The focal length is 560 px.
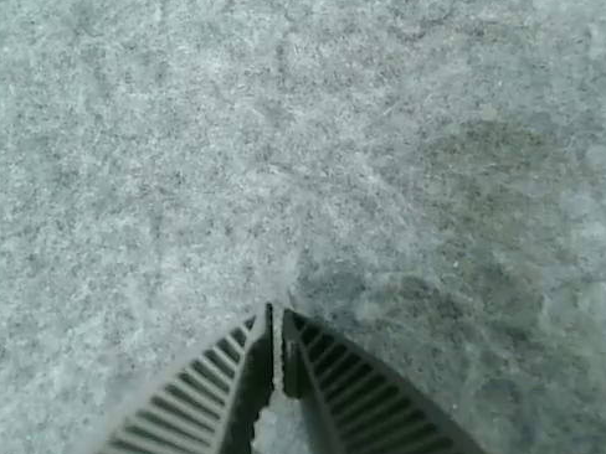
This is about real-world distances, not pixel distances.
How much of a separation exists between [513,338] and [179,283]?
0.088m

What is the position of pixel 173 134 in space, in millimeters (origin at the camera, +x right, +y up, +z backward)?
(-38, 27, -165)

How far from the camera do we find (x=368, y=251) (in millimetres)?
149

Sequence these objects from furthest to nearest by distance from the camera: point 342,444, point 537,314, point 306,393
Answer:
point 537,314
point 306,393
point 342,444

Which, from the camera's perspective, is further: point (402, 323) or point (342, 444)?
point (402, 323)

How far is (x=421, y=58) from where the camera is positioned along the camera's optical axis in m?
0.161

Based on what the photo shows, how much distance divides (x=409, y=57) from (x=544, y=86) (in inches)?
1.51

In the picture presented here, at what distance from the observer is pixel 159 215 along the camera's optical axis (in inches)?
6.26

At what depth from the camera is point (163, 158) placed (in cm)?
16.3

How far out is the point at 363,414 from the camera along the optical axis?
0.092 metres

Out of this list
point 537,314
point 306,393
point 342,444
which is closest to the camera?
point 342,444

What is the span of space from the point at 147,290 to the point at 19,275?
38 mm

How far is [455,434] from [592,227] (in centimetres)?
8.2

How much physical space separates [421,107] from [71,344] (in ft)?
0.379

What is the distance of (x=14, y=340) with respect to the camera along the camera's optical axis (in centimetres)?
15.5

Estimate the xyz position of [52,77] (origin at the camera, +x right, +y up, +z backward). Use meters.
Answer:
(-0.077, 0.046, -0.175)

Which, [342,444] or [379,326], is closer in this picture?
[342,444]

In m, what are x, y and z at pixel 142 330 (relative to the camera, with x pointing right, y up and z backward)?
(-0.043, -0.028, -0.151)

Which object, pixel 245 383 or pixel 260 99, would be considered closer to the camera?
pixel 245 383

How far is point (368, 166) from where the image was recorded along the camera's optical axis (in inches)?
6.09

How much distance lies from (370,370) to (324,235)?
5.1 centimetres

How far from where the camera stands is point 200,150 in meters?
0.163

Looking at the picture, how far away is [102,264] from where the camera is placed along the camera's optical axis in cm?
15.7
